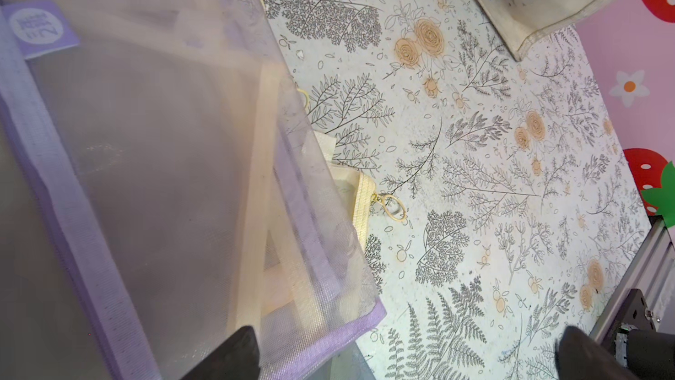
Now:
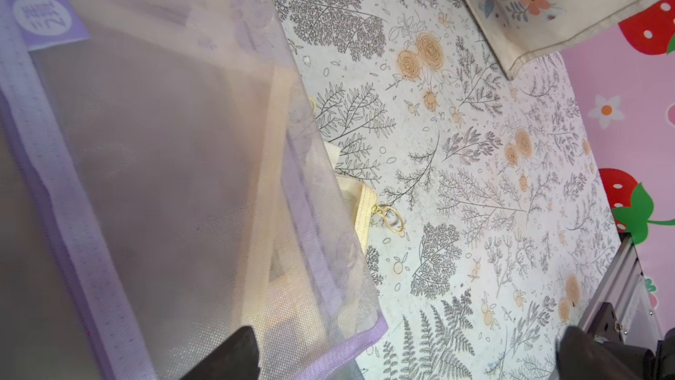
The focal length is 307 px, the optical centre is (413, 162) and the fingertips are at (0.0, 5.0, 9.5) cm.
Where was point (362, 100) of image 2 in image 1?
[358, 90]
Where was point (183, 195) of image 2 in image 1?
[177, 190]
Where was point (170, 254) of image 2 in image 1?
[167, 247]
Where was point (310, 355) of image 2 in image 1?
[307, 339]
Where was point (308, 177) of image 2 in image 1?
[303, 170]
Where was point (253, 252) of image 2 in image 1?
[247, 244]
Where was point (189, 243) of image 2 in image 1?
[185, 236]
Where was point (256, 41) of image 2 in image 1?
[246, 38]
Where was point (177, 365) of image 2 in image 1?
[179, 360]
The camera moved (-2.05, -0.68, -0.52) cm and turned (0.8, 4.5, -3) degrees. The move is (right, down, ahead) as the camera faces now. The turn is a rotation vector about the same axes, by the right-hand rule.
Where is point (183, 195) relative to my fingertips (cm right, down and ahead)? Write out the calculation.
Same point in image 1: (177, 190)
Lens distortion: small
Without the rotation = (177, 190) rotated by (-0.8, -4.5, 3) degrees = (134, 182)
Disparity in x = 134 - 183 = -49 px
Pixels from centre = 134 - 413 = -279 px
Depth = (focal length · move right - pixels from centre · move ahead) / disparity = (307 · (-2.05) - (-279) · (-0.52)) / (-49) = (-629.35 - 145.08) / (-49) = -774.43 / (-49) = 15.8 cm
Right of the camera ≈ -11.8 cm
Down from the camera ≈ 1.5 cm
Offset = (right, down, depth) - fingertips = (-11.8, 1.5, 15.8) - (0.0, 5.0, 9.5) = (-11.8, -3.5, 6.3) cm
If I closed now, would that point be between the fingertips? no
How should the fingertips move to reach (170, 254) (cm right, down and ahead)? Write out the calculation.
Same point in image 1: (167, 247)
Lens distortion: small
Without the rotation = (167, 247) rotated by (-0.8, -4.5, 3) degrees = (119, 243)
Disparity in x = 119 - 170 = -51 px
Pixels from centre = 119 - 413 = -294 px
Depth = (focal length · move right - pixels from centre · move ahead) / disparity = (307 · (-2.05) - (-294) · (-0.52)) / (-51) = (-629.35 - 152.88) / (-51) = -782.23 / (-51) = 15.3 cm
Right of the camera ≈ -12.1 cm
Down from the camera ≈ 4.2 cm
Offset = (right, down, depth) - fingertips = (-12.1, 4.2, 15.3) - (0.0, 5.0, 9.5) = (-12.1, -0.8, 5.8) cm
If I closed now, would that point be between the fingertips? no
